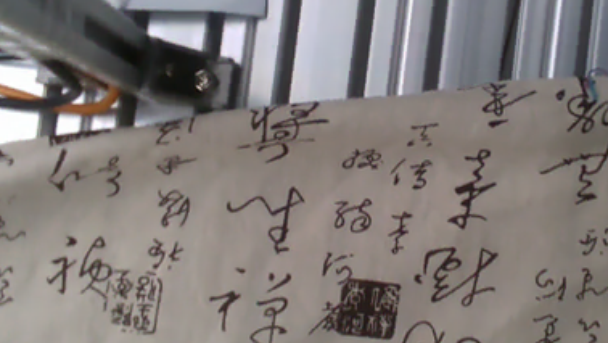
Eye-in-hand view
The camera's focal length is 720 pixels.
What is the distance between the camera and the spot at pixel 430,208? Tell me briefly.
Close to 377 mm.

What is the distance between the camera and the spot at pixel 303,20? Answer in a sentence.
It's roughly 394 mm from the lens.

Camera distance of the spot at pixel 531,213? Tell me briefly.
371 mm or so.

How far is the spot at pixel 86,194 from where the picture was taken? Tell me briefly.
Depth: 394 mm.

